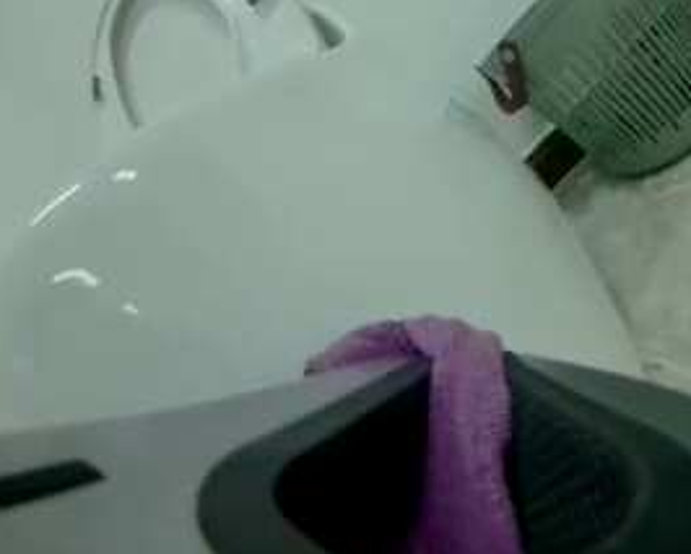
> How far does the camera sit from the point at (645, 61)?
Around 331 millimeters.
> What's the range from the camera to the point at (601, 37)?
It's roughly 333 millimeters from the lens.
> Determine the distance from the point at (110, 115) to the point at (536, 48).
approx 615 millimeters
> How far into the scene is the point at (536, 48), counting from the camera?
Around 377 millimeters.
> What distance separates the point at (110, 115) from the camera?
It's about 549 millimeters away.
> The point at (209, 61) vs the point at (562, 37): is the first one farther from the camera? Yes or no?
yes
